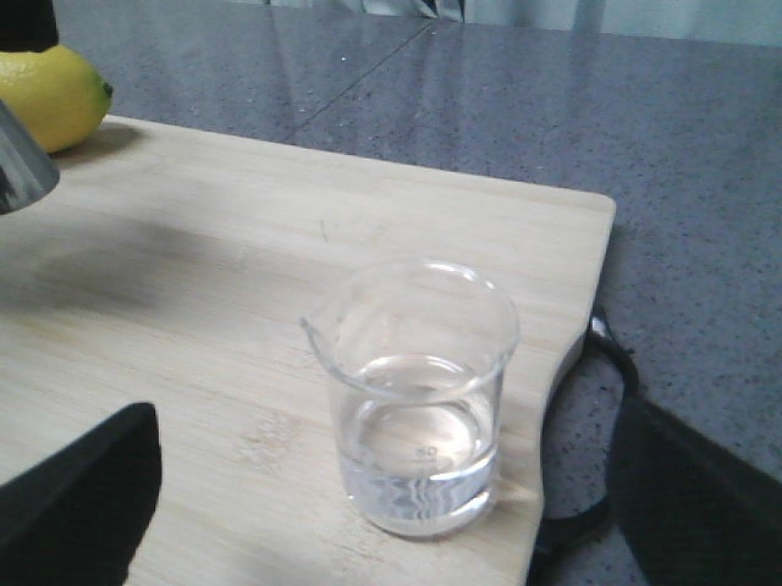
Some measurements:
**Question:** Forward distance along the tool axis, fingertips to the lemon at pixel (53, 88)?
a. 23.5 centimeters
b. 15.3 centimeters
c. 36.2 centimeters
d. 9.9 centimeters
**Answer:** a.

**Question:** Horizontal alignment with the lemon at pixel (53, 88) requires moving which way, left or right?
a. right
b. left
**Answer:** b.

